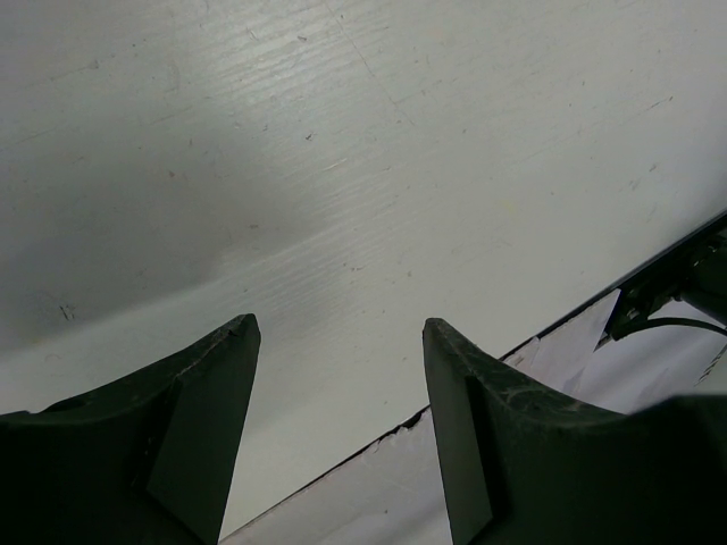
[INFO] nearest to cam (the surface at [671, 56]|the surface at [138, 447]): surface at [138, 447]
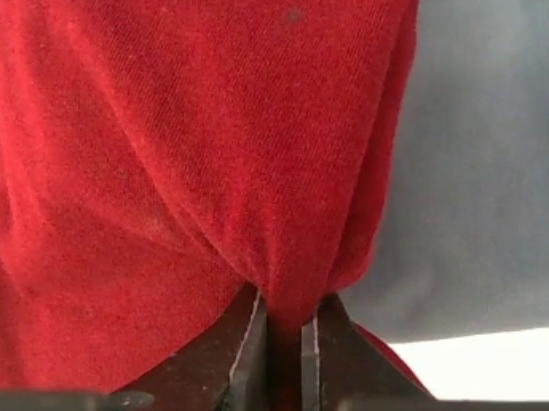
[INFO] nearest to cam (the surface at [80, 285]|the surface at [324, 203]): surface at [324, 203]
